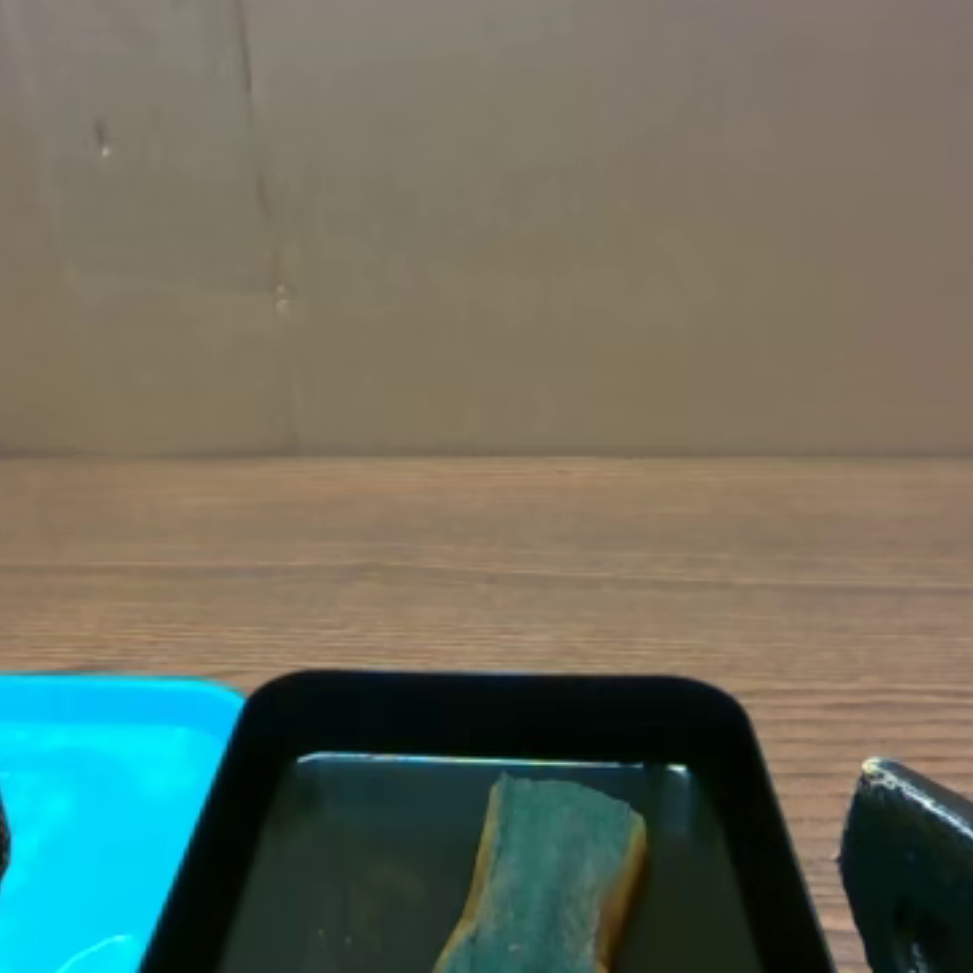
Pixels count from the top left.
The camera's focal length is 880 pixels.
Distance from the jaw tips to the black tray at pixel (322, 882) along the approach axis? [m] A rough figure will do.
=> 0.15 m ahead.
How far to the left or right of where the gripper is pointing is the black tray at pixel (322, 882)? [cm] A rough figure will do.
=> About 3 cm to the left.
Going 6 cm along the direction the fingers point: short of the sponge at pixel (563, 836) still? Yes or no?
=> Yes.
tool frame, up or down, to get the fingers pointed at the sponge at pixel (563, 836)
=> To aim directly at the sponge at pixel (563, 836), the end effector must shift, in its own frame, down.
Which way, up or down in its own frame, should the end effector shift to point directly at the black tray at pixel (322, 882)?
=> For pointing at the black tray at pixel (322, 882), the required vertical shift in the gripper frame is down.
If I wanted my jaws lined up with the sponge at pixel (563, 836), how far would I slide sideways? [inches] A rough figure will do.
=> 2 in to the right to line up with the sponge at pixel (563, 836).
